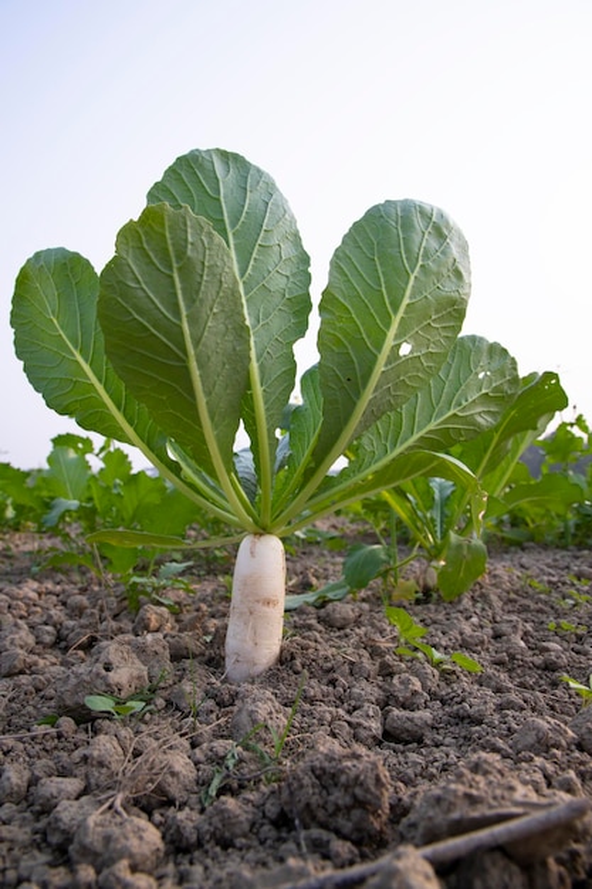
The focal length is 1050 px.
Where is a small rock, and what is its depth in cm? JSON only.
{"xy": [340, 793], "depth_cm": 66.6}
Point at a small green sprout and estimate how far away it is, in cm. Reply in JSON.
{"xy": [423, 648], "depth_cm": 88.6}
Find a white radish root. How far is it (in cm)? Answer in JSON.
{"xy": [256, 608], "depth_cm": 89.5}
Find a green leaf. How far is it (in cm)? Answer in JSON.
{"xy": [256, 274], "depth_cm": 86.3}
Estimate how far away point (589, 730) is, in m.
0.76
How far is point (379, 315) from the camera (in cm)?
87.5
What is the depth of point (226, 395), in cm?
83.2
